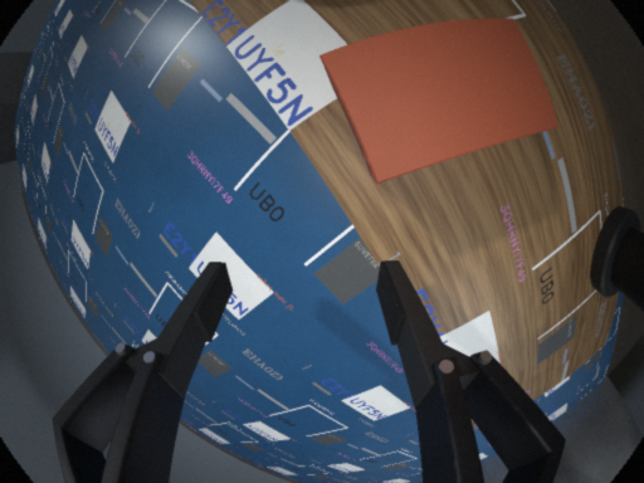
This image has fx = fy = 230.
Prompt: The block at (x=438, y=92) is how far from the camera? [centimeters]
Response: Its depth is about 6.4 centimeters.

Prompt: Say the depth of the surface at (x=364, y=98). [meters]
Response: Close to 0.070 meters.

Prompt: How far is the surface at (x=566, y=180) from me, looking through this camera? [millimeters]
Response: Close to 99 millimeters.

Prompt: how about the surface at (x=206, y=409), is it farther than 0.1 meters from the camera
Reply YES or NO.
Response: YES

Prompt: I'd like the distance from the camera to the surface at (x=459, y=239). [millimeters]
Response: Maybe 130 millimeters.

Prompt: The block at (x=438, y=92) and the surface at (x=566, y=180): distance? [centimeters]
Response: My estimate is 14.1 centimeters.

